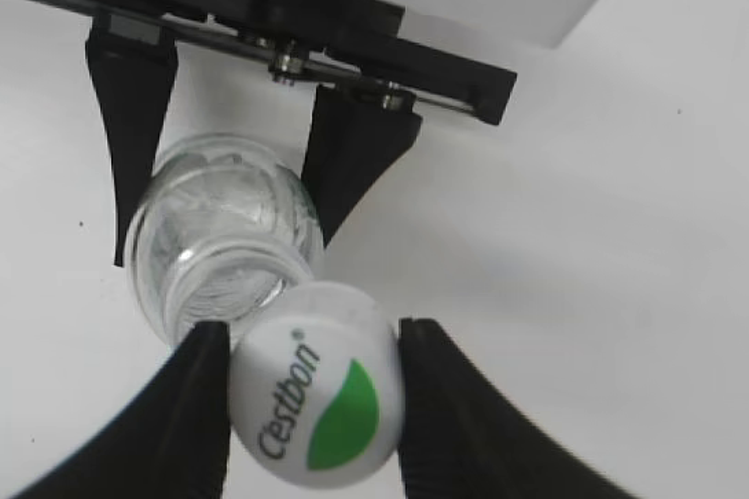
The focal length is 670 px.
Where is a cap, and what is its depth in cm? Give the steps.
Pixel: (314, 384)
Edge pixels: (316, 281), (316, 488)
Span in the image = 488 - 281 = 207 px
Actual span ≈ 3.6 cm
Depth = focal length · actual span / span in the image = 670 · 3.6 / 207 = 11.7 cm
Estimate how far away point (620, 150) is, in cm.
33.8
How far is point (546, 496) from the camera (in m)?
0.069
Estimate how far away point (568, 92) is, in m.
0.329
